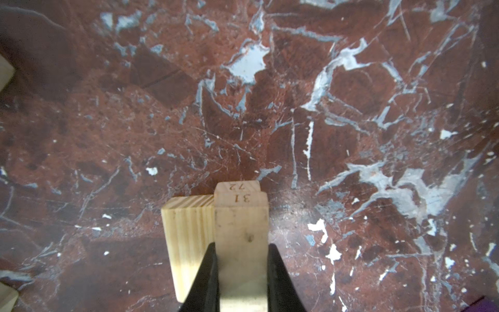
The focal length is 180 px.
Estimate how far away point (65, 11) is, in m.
0.08
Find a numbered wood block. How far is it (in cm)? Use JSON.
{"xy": [241, 208], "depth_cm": 7.8}
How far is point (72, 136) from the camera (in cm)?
9.8
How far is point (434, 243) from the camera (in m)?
0.12
